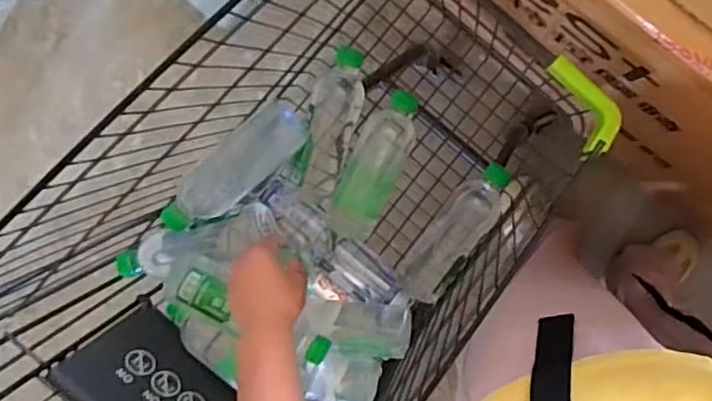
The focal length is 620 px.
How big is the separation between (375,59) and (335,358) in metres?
0.395

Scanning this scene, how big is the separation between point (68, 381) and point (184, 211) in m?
0.215

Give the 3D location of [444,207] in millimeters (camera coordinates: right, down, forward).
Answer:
(123, 9, 829)

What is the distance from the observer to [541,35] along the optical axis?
2.123 ft

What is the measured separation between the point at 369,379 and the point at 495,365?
0.301 m

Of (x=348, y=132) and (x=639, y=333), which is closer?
(x=639, y=333)

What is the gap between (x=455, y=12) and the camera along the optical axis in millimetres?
734

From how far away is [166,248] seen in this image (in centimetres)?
85.1

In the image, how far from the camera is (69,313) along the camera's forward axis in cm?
77.5

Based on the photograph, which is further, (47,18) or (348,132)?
(47,18)

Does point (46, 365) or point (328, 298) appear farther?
point (328, 298)

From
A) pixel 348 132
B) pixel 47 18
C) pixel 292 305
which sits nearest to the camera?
pixel 292 305

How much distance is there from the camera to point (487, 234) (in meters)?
0.781

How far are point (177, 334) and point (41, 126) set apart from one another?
0.800 meters

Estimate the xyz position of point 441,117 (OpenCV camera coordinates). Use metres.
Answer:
(0.115, -0.107, 0.801)

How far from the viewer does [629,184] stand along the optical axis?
115.3cm

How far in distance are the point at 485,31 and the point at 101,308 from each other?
0.560 metres

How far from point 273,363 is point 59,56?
109.0cm

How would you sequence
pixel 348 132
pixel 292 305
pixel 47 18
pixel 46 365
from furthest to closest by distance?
pixel 47 18 > pixel 348 132 > pixel 46 365 > pixel 292 305

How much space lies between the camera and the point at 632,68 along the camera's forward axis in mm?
526

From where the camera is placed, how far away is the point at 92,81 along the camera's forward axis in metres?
1.378

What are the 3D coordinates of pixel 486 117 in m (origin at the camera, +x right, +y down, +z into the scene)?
(0.168, -0.105, 0.778)

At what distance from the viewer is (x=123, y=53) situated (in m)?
1.362
